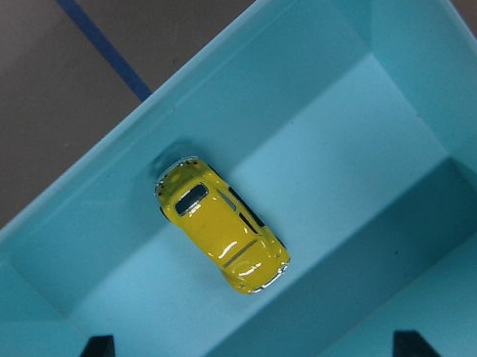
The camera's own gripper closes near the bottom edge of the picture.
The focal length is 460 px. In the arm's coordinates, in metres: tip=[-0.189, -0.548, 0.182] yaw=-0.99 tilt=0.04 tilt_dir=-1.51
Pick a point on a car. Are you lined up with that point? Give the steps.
Car: at (199, 202)
Going straight down, the gripper lands at: (227, 236)
Gap right in the picture ≈ -0.018 m
Gap up in the picture ≈ 0.024 m
Picture right, in the arm's axes = (cos(yaw), sin(yaw)) = (cos(-0.99), sin(-0.99)) = (0.549, -0.836)
Picture up, in the arm's axes = (-sin(yaw), cos(yaw)) = (0.836, 0.549)
Move = gap right × picture right + gap up × picture up = -0.018 × (0.549, -0.836) + 0.024 × (0.836, 0.549) = (0.010, 0.028) m
Target = tip + move = (-0.189, -0.548) + (0.010, 0.028) = (-0.179, -0.520) m
Distance to move = √(0.010² + 0.028²) = 0.030 m
Lined up (within 0.02 m)? 0.030 ≥ 0.02, so no
